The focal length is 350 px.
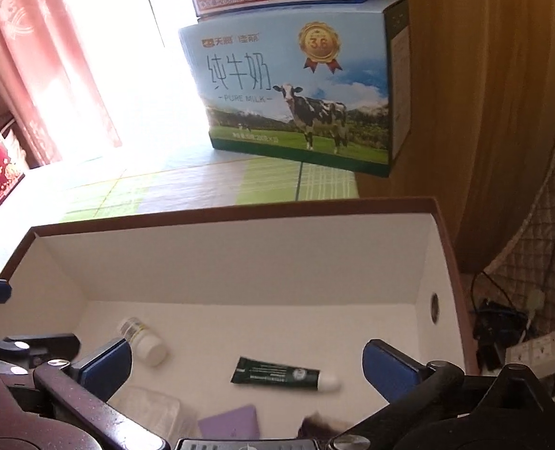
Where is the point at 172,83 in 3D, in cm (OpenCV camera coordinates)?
(-46.4, -66.1, 148.7)

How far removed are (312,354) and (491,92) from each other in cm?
52.0

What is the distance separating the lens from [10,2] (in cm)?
94.9

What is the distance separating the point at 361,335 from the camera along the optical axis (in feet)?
0.868

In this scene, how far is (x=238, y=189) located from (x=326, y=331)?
0.226 m

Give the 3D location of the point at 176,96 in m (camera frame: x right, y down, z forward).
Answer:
(-0.458, -0.609, 1.532)

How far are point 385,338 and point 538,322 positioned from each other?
0.447 metres

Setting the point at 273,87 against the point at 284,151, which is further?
the point at 284,151

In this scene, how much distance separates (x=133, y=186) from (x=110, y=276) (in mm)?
230

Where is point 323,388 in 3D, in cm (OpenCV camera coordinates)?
(3.5, 11.6, 23.3)

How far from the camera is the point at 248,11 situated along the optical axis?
14.01 inches

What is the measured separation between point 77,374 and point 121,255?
210 millimetres

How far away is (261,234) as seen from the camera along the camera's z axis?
0.782 feet

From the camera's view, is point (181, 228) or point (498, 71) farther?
point (498, 71)

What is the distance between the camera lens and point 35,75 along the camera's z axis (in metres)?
1.203

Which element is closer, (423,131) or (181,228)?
(181,228)

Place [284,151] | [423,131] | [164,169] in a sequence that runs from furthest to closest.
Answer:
1. [423,131]
2. [164,169]
3. [284,151]

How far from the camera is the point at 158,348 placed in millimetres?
268

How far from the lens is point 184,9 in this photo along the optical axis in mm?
1288

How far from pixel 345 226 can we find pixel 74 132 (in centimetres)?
162.4

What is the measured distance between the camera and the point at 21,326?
0.239 meters

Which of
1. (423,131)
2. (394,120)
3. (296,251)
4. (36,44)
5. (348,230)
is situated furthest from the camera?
(36,44)

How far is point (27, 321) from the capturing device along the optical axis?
0.248 meters
